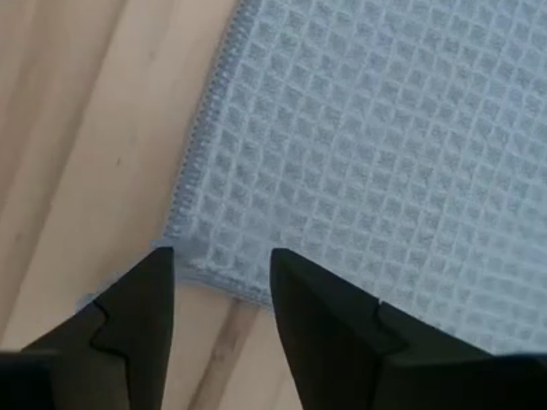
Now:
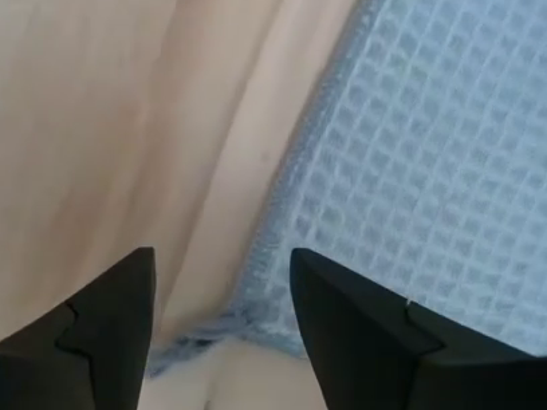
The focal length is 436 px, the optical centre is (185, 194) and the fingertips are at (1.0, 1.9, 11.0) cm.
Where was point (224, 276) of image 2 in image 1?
[149, 211]
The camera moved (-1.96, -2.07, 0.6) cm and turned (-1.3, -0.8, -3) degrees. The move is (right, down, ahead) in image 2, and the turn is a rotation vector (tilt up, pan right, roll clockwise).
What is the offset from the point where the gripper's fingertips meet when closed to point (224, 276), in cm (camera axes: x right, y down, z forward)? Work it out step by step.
Match in image 1: (149, 211)
Lens distortion: small
Without the rotation = (149, 211) rotated by (1.3, 0.8, 3) degrees = (155, 199)
Parallax in y = 199 − 276 = -77 px
Pixels from centre = 199 − 194 = 5 px
Depth = (focal length × move down − pixels from centre × move ahead) / parallax = (436 × (-2.07) − 5 × 0.6) / (-77) = (-902.52 − 3) / (-77) = -905.52 / (-77) = 11.8 cm
Right of the camera = (x − centre x) × depth / focal length = (224 − 185) × 11.8 / 436 = 1.1 cm
Down from the camera = (y − centre y) × depth / focal length = (276 − 194) × 11.8 / 436 = 2.2 cm
From the fingertips = (right, down, depth) − fingertips = (1.1, 2.2, 11.8) − (1.0, 1.9, 11.0) = (0.1, 0.3, 0.8) cm
Between the fingers? maybe
